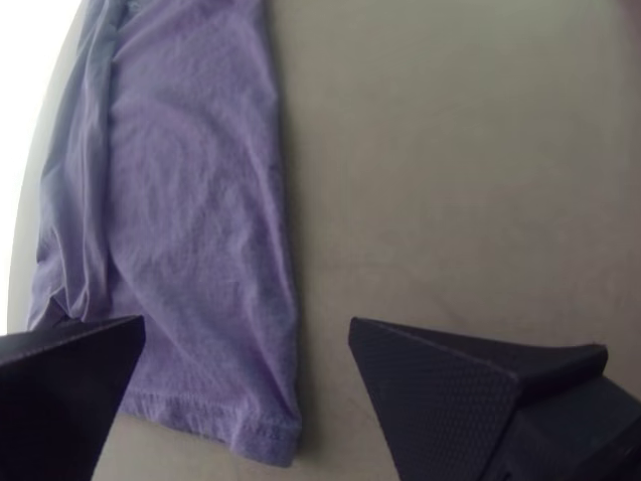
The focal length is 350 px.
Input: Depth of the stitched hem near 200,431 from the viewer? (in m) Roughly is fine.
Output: Its depth is about 0.16 m.
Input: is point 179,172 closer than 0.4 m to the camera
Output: Yep
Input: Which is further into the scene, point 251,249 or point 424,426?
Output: Point 251,249 is the farther one.
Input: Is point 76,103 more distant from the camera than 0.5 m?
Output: Nope
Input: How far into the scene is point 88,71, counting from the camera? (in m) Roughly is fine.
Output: The depth is 0.27 m.
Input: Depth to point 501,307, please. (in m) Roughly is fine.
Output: 0.11 m or so.
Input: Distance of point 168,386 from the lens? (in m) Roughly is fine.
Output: The camera is 0.18 m from point 168,386.
